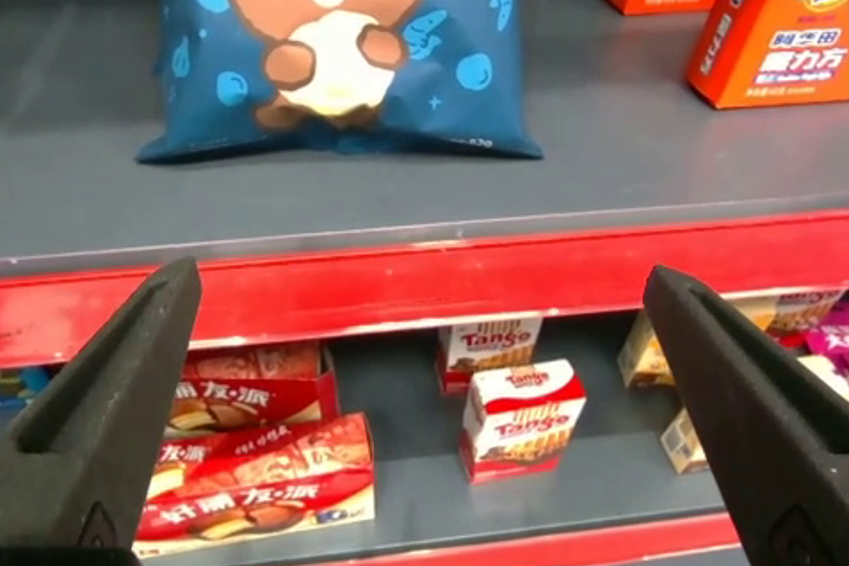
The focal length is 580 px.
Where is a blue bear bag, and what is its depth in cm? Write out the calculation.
Position in the image: (349, 64)
Edges: (157, 69), (520, 69)
Apparent size = 520 - 157 = 363 px
Real size: about 18.2 cm
Distance from the camera = focal length * real size / apparent size = 580 * 18.2 / 363 = 29.1 cm
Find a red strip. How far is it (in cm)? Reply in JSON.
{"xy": [552, 554], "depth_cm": 59.5}
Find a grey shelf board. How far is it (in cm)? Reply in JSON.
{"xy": [6, 189], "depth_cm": 28.9}
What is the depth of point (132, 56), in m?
0.391
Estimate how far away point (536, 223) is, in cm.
27.1
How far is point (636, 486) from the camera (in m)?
0.620
